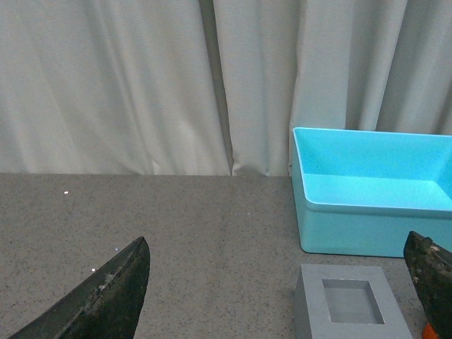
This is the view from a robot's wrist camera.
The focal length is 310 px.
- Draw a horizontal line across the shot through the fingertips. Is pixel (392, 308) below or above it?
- below
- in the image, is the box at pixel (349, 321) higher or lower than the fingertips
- lower
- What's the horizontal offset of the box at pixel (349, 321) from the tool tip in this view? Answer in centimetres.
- 9.3 centimetres right
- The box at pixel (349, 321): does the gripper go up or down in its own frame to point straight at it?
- down
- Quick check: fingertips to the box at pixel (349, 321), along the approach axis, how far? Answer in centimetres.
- 11.3 centimetres
